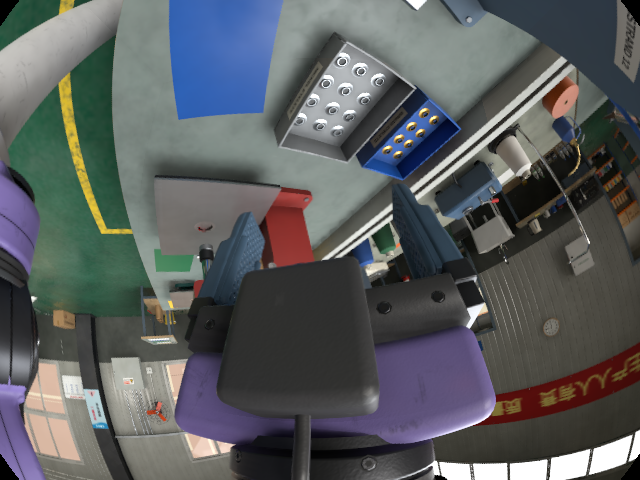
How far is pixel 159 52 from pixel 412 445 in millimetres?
395

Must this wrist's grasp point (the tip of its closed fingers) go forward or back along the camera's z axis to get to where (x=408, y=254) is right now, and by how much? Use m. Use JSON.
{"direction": "back", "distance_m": 0.033}

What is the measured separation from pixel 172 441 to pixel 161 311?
347.1 centimetres

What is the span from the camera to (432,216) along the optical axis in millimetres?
109

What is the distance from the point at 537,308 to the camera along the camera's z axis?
232.6 centimetres

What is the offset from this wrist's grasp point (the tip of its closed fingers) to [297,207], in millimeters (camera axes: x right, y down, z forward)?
(-61, -67, 443)

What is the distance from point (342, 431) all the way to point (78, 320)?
646.9 cm

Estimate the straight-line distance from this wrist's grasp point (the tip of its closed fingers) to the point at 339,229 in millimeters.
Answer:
665

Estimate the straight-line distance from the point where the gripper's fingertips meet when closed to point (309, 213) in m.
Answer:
0.526

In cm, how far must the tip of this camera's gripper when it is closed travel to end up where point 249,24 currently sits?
27.0

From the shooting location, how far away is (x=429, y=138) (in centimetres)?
47.1

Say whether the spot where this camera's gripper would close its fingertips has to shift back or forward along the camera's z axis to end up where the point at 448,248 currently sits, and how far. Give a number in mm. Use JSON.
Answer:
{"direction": "back", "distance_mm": 67}

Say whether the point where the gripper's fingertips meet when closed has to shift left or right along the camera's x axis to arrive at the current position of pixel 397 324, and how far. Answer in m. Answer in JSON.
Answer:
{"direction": "right", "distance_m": 0.020}

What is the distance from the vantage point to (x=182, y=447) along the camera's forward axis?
3134mm

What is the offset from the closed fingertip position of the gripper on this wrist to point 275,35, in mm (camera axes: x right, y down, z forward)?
(-61, -250, 59)

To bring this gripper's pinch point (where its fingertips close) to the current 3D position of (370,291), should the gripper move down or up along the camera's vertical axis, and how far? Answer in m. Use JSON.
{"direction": "down", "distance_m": 0.034}

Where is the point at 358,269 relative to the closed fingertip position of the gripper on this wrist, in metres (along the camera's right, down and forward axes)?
(0.007, 0.025, -0.104)

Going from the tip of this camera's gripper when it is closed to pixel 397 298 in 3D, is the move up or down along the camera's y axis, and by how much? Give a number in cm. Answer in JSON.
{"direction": "down", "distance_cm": 3.6}

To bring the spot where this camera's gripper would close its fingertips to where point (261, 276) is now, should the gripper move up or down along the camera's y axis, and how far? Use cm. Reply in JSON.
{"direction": "down", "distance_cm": 2.7}

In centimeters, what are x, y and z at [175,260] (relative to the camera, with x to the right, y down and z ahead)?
(-49.9, 7.1, 69.2)
